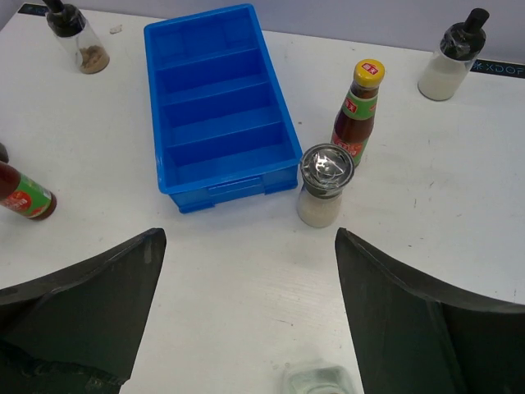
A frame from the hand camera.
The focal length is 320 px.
<question>the depth at the blue tray at (226,144) in millimetres? Answer in a sentence.</question>
<answer>Seen from the camera, the blue tray at (226,144) lies at a depth of 507mm.</answer>
<question>Should the hand be moved left or right to match up with the blue tray at (226,144)? Answer in a sentence.</question>
<answer>The blue tray at (226,144) is positioned to the gripper's left.</answer>
